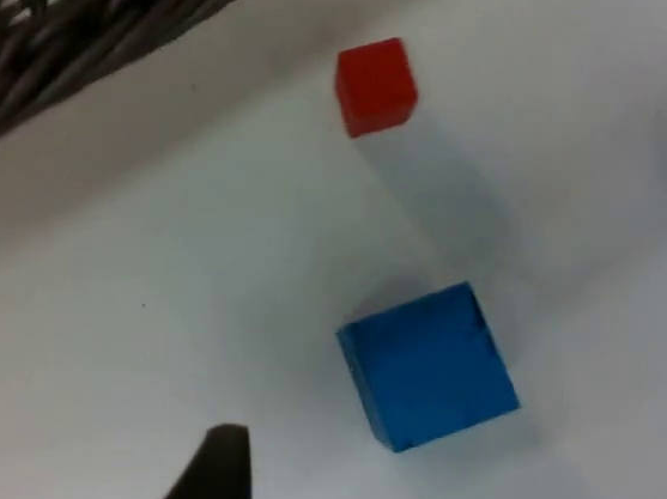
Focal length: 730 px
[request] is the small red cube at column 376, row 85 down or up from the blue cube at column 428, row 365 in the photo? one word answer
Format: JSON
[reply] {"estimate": "up"}
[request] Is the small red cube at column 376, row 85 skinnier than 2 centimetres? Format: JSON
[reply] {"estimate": false}
